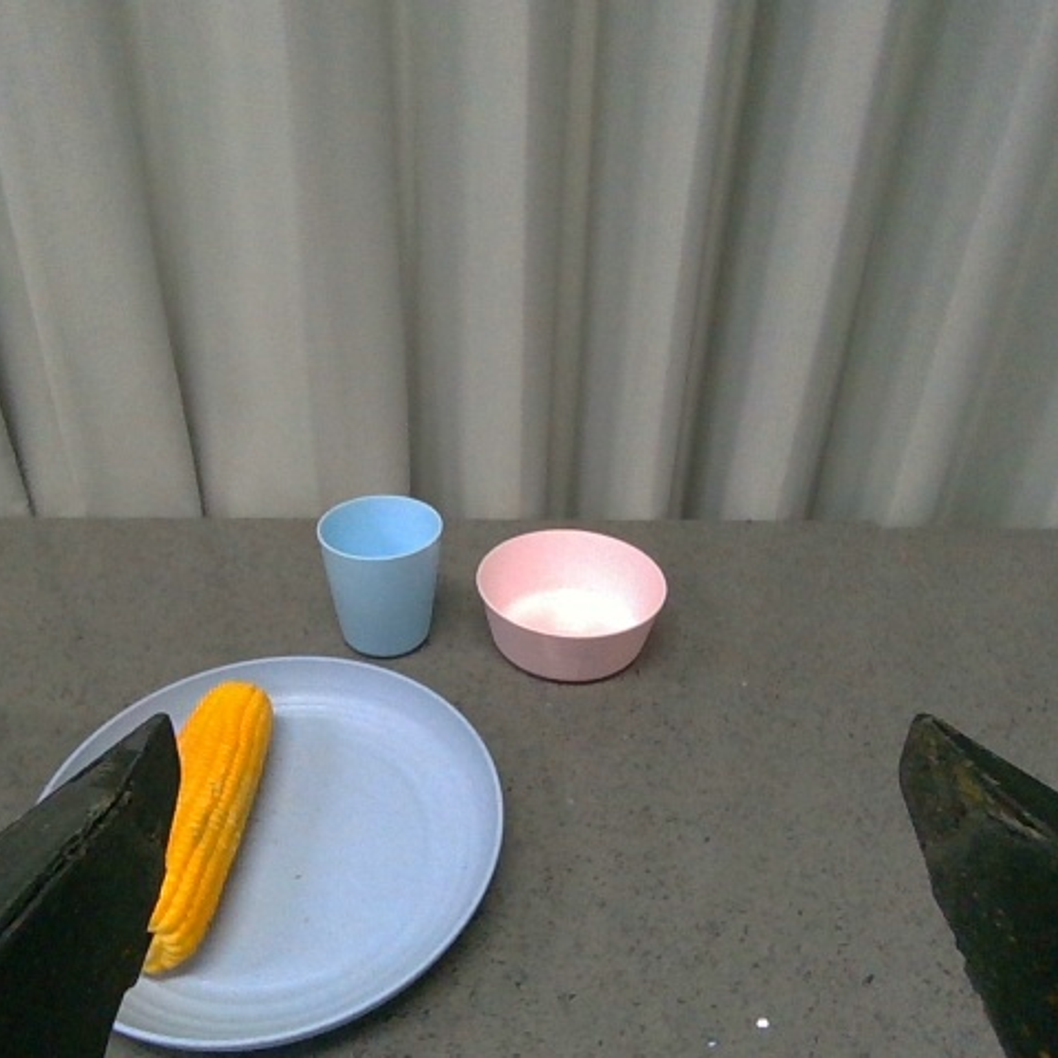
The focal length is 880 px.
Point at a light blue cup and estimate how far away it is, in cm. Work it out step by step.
Position in the image: (364, 567)
Opposite edges: (327, 576), (435, 576)
Size in pixels = 435 - 327 = 108 px
Physical size ≈ 6.5 cm
Depth = focal length × physical size / size in pixels = 880 × 6.5 / 108 = 53.0 cm
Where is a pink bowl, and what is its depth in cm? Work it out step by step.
Position in the image: (574, 596)
Opposite edges: (486, 605), (662, 605)
Size in pixels = 662 - 486 = 176 px
Physical size ≈ 11.3 cm
Depth = focal length × physical size / size in pixels = 880 × 11.3 / 176 = 56.5 cm
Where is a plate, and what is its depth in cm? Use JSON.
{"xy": [369, 854], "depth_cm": 42.2}
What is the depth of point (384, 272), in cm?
61.6
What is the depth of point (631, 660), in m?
0.536
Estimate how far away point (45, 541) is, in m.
0.685
